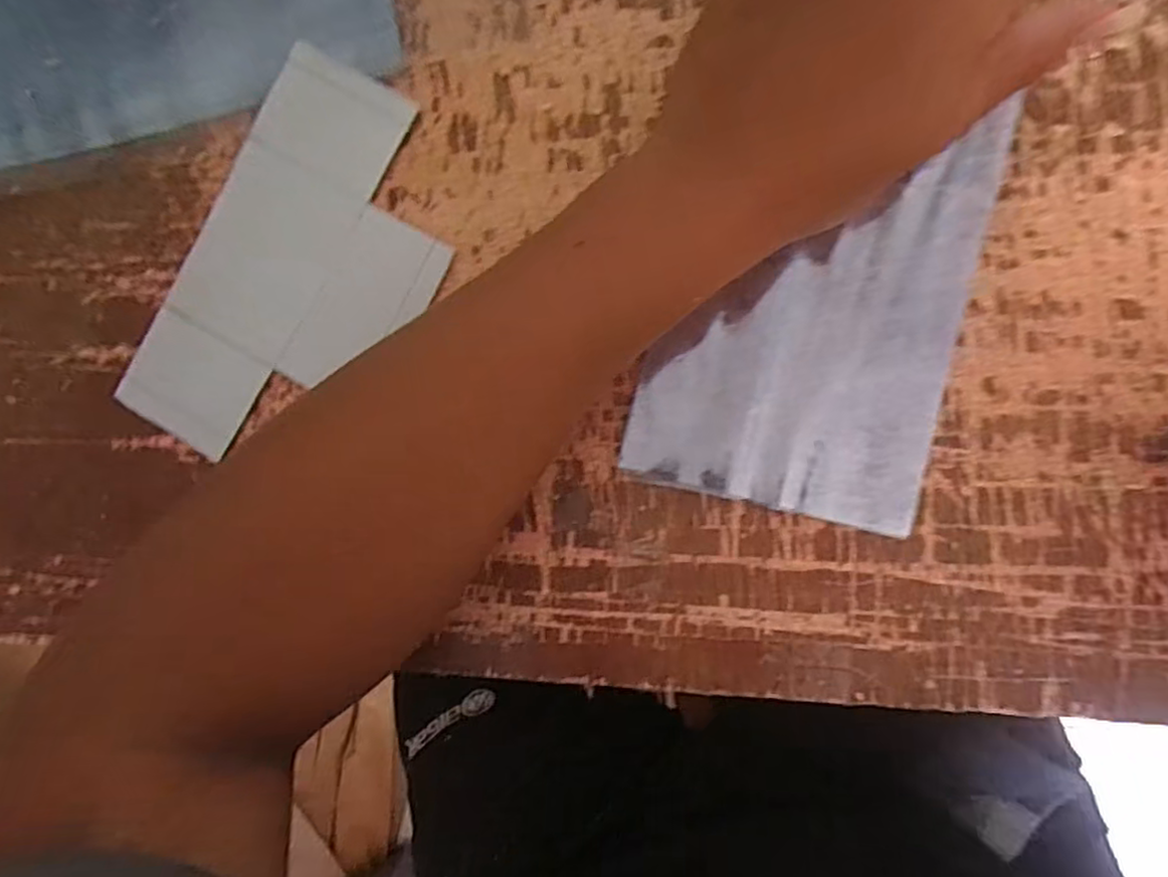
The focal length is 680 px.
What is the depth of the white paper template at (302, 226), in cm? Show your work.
Edges: (398, 92), (212, 463)
Real size ≈ 17.1 cm
Apparent size = √((398 − 212)² + (463 − 92)²) = 415 px
Depth = focal length × real size / apparent size = 680 × 17.1 / 415 = 28.0 cm
